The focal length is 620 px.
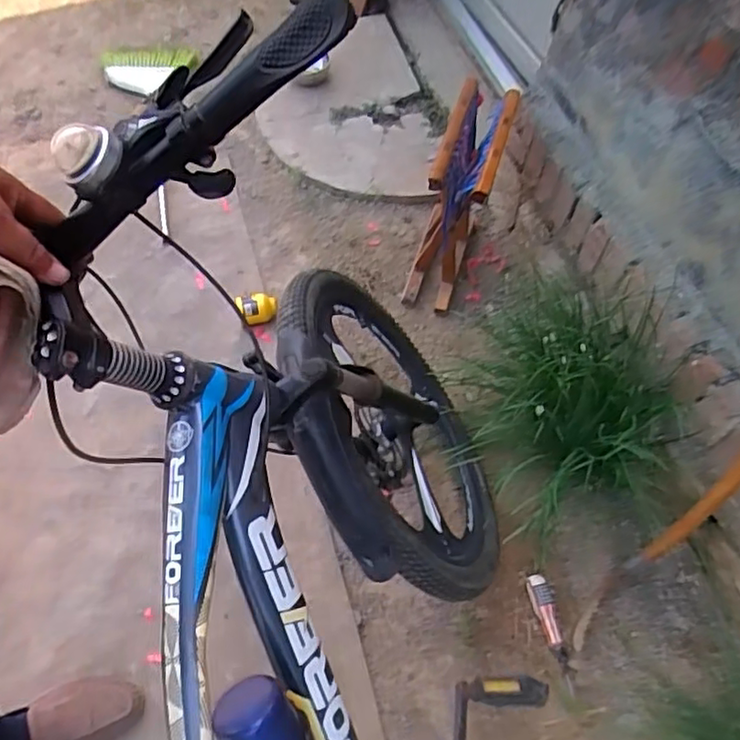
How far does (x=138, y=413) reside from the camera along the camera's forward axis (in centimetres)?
116.7

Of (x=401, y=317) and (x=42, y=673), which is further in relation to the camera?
(x=401, y=317)

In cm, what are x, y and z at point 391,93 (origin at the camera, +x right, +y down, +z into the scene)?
(5.7, -73.4, 164.8)

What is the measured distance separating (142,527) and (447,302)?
2.419ft

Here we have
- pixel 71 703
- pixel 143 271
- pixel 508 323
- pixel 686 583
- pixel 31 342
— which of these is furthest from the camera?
pixel 143 271

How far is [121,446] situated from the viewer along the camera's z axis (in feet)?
3.70

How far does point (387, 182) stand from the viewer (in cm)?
146.8

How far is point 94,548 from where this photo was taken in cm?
105.7

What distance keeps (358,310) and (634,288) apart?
463 mm

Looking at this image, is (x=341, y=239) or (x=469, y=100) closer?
(x=469, y=100)

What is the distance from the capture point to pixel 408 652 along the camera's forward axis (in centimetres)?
98.7

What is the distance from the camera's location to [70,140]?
1.335 feet

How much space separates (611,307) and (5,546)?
44.78 inches

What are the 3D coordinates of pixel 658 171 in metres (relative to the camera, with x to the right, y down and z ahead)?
(0.467, -0.321, 1.003)

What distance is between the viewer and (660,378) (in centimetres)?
102.2

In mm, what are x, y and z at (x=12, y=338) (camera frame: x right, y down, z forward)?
(-237, -21, 411)

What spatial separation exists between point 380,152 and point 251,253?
0.42 metres

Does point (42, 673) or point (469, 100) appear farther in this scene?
point (469, 100)

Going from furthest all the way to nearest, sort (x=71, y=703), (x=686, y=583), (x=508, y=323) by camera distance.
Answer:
(x=508, y=323), (x=686, y=583), (x=71, y=703)

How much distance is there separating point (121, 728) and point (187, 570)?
61.3 cm

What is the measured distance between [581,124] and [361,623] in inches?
37.65

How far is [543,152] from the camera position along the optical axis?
122.2 cm

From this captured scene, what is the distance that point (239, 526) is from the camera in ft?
1.79
